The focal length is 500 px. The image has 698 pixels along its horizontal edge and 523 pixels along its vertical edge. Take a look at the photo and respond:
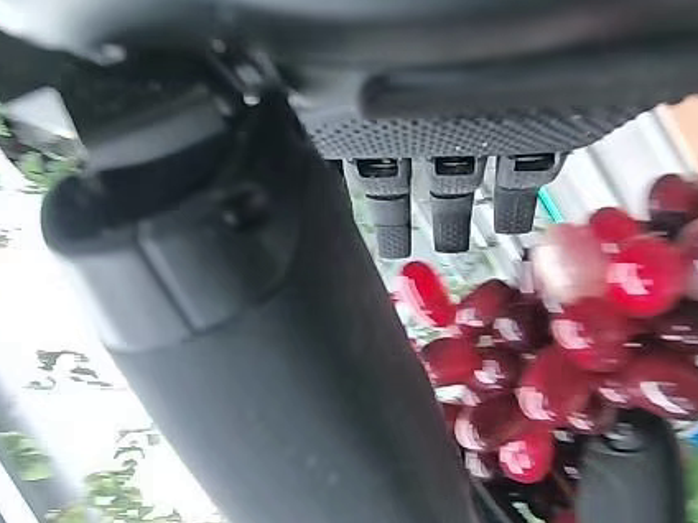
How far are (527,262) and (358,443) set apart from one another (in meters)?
0.13

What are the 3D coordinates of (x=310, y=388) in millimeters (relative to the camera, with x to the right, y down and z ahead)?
(-5, 16, 63)

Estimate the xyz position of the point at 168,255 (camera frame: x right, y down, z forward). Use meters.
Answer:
(-0.019, -0.001, 0.054)

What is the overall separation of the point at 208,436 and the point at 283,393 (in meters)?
0.01

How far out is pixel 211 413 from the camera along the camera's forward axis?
6.2 centimetres

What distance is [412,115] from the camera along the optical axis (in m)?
0.06

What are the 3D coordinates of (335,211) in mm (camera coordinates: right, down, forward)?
(-2, -6, 65)

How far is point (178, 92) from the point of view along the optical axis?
55 millimetres

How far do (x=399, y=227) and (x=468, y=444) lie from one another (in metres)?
0.09

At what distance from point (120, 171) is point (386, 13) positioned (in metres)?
0.03

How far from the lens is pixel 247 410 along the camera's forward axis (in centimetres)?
6.2

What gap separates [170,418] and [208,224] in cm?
2.7

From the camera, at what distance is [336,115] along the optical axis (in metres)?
0.07

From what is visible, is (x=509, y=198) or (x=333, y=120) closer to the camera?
(x=333, y=120)

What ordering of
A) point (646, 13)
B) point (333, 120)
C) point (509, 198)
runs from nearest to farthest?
point (646, 13), point (333, 120), point (509, 198)

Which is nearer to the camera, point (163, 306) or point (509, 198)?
point (163, 306)

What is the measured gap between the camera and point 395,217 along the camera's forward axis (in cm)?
17.0

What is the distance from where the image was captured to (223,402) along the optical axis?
61 mm

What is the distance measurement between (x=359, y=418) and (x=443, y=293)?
6.13 inches

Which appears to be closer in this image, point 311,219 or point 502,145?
point 311,219

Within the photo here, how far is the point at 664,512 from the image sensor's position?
7.05 inches

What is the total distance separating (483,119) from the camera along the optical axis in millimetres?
81

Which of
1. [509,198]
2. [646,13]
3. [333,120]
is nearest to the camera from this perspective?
[646,13]
